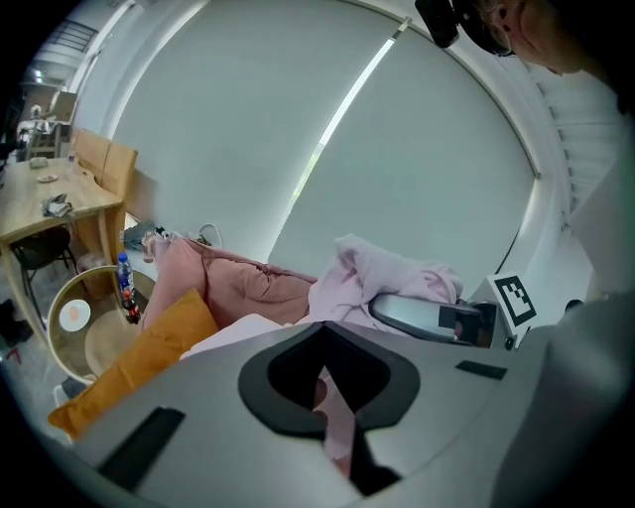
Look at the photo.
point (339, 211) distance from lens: 682 millimetres.
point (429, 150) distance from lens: 576 millimetres.
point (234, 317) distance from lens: 412 millimetres.
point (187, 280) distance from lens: 318 millimetres.
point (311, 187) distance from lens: 639 millimetres.
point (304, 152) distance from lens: 644 millimetres.
